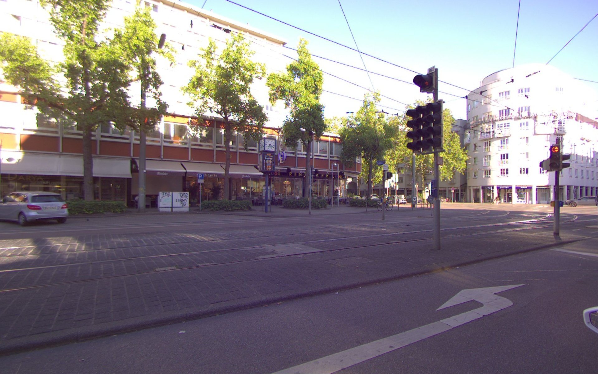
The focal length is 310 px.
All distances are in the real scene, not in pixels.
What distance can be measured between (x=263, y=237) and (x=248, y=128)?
17.8m

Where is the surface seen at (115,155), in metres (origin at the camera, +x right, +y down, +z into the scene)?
(-14.69, -2.55, 24.21)

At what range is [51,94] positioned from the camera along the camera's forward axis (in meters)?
18.2

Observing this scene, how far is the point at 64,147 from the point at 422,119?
82.8ft

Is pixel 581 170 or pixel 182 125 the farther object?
pixel 581 170

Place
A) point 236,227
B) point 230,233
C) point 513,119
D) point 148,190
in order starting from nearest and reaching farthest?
point 230,233 → point 236,227 → point 148,190 → point 513,119

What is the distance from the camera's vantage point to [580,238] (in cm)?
973

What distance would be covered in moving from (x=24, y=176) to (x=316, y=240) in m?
25.2

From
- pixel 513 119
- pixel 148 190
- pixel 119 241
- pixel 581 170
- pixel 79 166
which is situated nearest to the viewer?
pixel 119 241

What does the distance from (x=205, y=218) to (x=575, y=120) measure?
247 feet

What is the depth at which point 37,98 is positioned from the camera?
2144cm

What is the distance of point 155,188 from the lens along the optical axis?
27.4m

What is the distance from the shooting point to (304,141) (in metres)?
29.0

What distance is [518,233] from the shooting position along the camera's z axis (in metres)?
10.0

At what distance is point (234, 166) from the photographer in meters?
28.5

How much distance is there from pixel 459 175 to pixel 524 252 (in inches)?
2923

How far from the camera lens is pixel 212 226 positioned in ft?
39.4

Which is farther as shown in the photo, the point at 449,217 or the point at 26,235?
the point at 449,217

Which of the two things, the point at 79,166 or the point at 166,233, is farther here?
the point at 79,166

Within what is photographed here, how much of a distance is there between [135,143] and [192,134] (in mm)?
8544

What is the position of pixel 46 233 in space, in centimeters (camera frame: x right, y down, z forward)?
(-864, 143, 1040)

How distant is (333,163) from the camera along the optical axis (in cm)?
3274

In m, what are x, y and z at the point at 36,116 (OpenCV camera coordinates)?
(-18.61, -4.90, 21.59)
